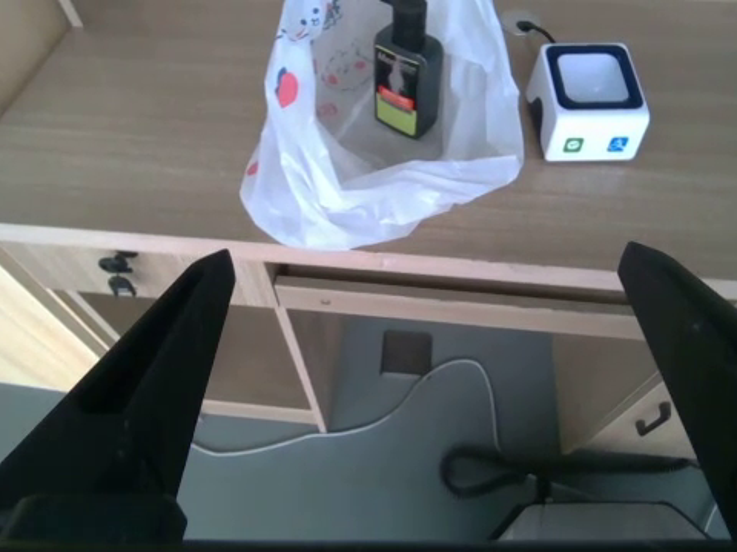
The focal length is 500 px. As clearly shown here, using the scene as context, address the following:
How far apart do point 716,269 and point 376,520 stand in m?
0.78

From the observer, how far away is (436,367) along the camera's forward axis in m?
1.17

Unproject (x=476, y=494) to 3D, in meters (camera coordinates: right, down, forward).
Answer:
(0.215, 0.438, 1.013)

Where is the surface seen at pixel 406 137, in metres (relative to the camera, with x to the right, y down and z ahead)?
(0.040, -0.148, 0.556)

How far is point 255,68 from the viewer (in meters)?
0.64

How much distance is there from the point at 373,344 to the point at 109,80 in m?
0.78

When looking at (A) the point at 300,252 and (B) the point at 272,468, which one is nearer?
(A) the point at 300,252

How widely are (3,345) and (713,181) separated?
1078mm

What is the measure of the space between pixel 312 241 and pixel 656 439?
0.76 metres

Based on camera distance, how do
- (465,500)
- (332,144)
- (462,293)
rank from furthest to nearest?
(465,500), (462,293), (332,144)

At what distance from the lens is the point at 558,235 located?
1.576 feet

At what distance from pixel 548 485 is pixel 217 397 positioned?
68.6 cm

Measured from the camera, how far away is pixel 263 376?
1.03 meters

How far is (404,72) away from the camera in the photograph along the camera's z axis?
496 mm

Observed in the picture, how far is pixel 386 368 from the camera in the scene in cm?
117.5

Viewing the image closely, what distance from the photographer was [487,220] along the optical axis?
49.3cm

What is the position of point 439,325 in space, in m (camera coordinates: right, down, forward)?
(0.172, 0.124, 1.246)

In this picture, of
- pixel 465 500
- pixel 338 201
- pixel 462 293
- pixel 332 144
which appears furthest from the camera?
pixel 465 500

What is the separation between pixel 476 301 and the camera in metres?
0.55

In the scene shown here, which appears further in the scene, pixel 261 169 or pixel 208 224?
pixel 208 224

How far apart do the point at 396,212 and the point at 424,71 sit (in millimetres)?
167

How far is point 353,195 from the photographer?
1.222 feet

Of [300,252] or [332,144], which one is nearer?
[332,144]
